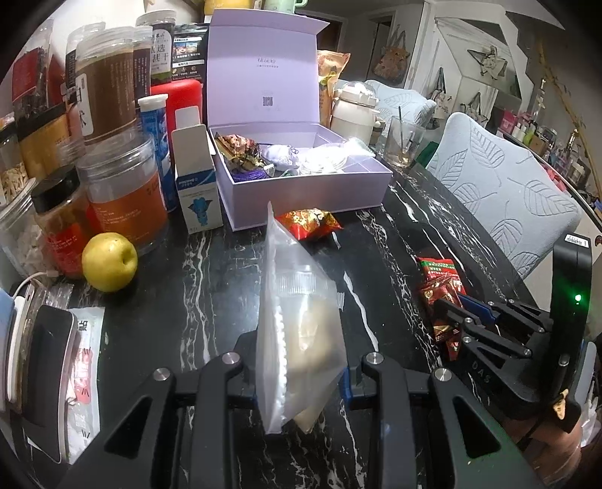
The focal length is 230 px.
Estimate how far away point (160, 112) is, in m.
0.17
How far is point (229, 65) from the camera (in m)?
0.30
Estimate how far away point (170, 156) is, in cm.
23.0
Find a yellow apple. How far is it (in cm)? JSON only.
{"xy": [109, 258], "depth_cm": 14.3}
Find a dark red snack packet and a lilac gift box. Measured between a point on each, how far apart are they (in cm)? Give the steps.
Dark red snack packet: pixel (310, 223), depth ≈ 22.7 cm
Lilac gift box: pixel (262, 63), depth ≈ 31.8 cm
Gap in the image plane ≈ 33.5 cm
Depth gap = 31.8 - 22.7 = 9.1 cm
Distance = √(gap in the image plane² + depth gap²) = √(33.5² + 9.1²) = 34.7 cm
